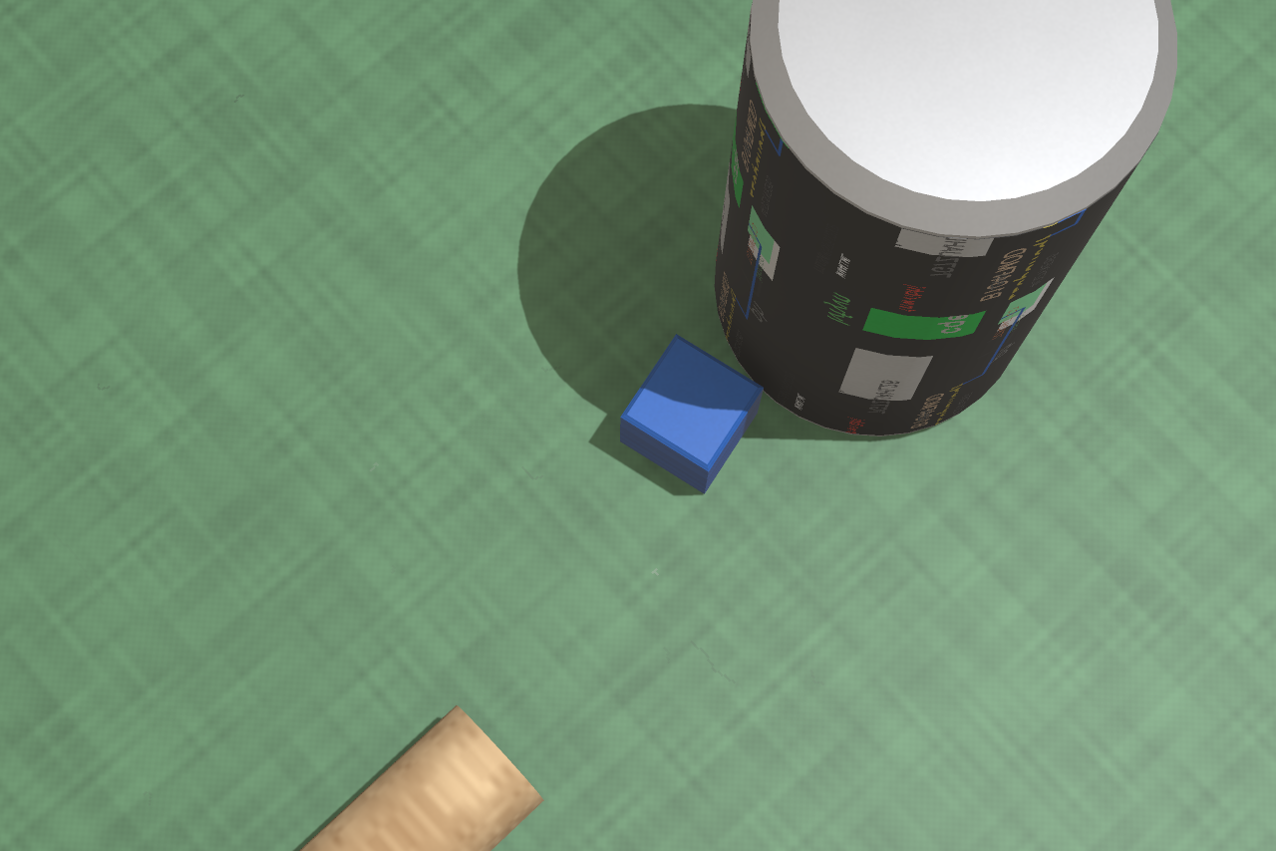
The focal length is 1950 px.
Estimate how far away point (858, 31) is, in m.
0.296
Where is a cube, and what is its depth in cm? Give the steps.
Position in the image: (690, 414)
Edge pixels: (657, 465), (722, 361)
Span in the image = √((722 - 657)² + (465 - 361)²) = 123 px
Actual span ≈ 2.5 cm
Depth = focal length × actual span / span in the image = 1950 × 2.5 / 123 = 39.6 cm
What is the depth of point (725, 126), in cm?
42.4
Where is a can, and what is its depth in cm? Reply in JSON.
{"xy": [922, 189], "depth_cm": 28.9}
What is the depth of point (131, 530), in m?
0.399
